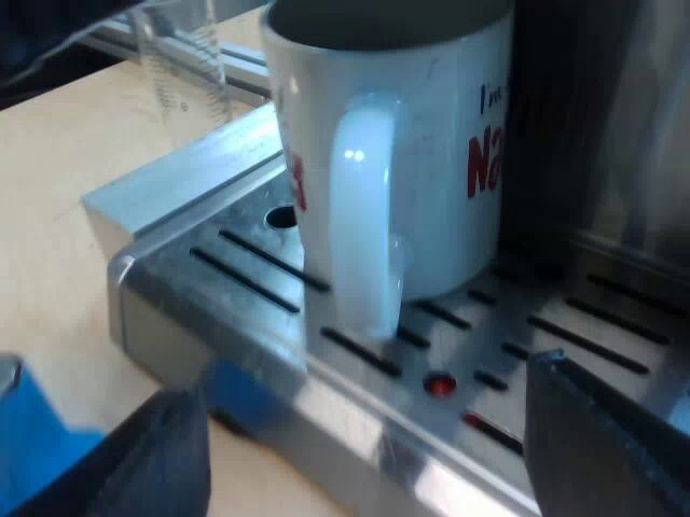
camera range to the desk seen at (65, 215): 42.0 centimeters
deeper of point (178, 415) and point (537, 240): point (537, 240)
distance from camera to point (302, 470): 23.4 centimeters
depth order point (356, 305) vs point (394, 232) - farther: point (394, 232)
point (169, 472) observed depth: 9.3 centimeters
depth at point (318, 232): 23.6 centimeters
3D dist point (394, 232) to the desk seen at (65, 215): 28.2 centimeters
